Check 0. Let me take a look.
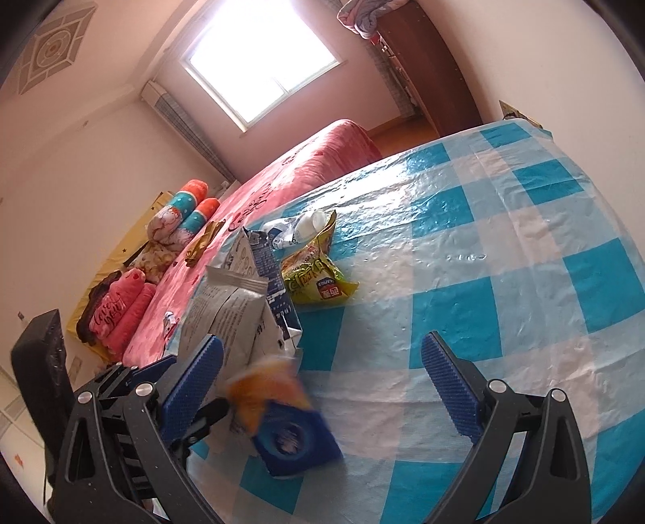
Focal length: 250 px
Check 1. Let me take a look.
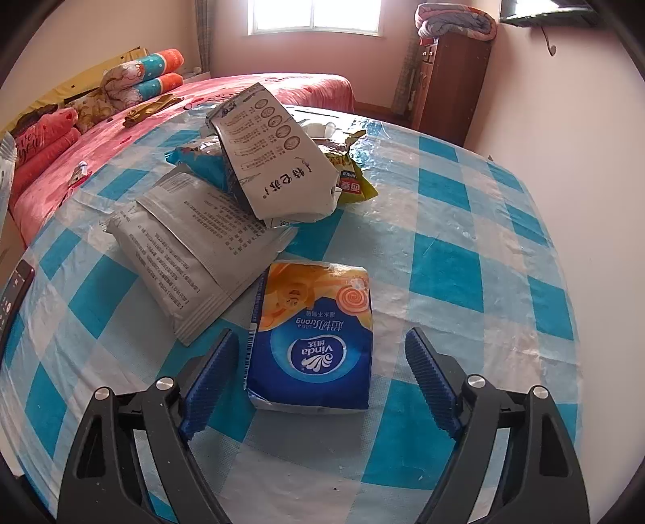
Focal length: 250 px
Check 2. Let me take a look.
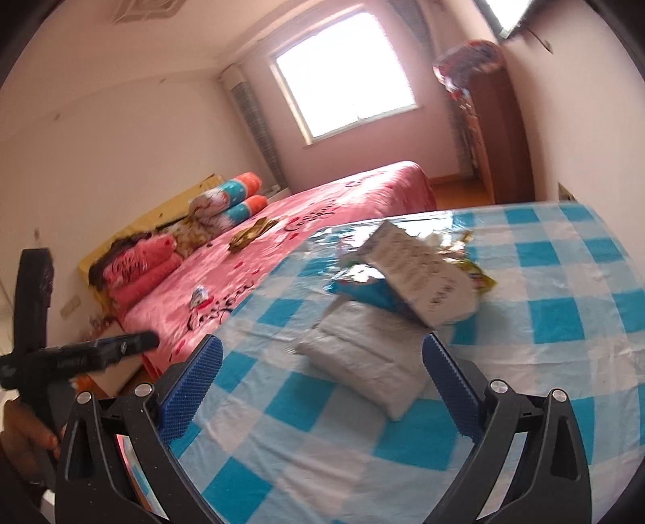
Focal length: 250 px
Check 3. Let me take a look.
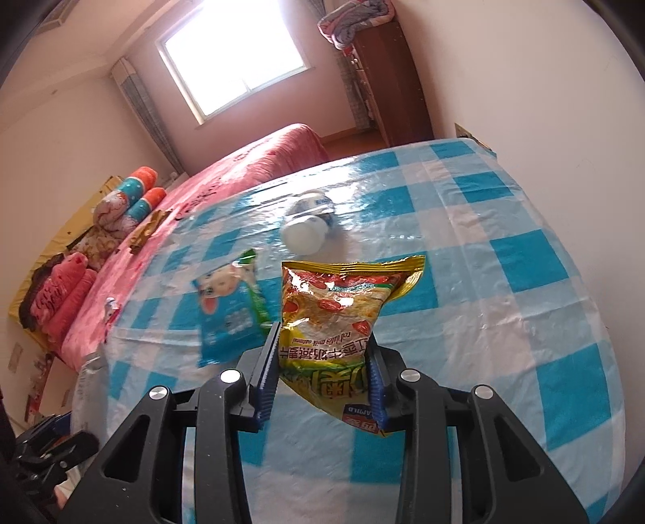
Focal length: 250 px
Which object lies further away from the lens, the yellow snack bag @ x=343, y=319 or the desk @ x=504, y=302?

Farther: the desk

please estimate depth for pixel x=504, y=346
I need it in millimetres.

Looks like 116 millimeters.

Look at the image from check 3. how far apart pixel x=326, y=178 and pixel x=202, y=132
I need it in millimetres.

Straight line: 2905 millimeters.

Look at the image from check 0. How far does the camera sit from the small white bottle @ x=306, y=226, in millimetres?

285 millimeters from the camera.

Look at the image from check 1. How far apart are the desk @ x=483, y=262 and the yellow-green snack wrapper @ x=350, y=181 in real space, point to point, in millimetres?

About 120 millimeters, straight-line.

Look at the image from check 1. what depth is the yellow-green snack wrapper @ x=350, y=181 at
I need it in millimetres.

The camera is 170 millimeters from the yellow-green snack wrapper @ x=350, y=181.

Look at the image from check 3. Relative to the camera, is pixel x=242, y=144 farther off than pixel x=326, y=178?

Yes.

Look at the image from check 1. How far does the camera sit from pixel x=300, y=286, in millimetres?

It's roughly 123 millimeters from the lens.

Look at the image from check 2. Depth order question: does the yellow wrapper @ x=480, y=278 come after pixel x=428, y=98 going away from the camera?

No.

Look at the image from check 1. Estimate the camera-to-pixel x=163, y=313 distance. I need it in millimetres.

Somewhere near 122 millimeters.

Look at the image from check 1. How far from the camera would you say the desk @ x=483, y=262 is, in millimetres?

165 millimeters, roughly.

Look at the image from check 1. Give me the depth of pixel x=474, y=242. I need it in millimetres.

Somewhere near 178 millimeters.

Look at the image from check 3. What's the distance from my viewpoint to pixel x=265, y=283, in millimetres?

I'd estimate 235 millimeters.

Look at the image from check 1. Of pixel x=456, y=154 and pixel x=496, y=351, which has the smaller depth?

Pixel x=496, y=351 is nearer the lens.

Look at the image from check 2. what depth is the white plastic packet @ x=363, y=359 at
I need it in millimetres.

It's about 194 millimeters away.

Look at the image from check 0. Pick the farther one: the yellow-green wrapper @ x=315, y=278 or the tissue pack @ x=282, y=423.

The yellow-green wrapper is deeper.

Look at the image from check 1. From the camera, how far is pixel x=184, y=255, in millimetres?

I'd say 124 millimeters.

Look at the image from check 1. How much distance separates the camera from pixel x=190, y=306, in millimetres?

It's roughly 114 millimeters from the lens.

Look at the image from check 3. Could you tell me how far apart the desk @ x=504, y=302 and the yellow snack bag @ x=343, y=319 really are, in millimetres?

Looks like 117 millimeters.

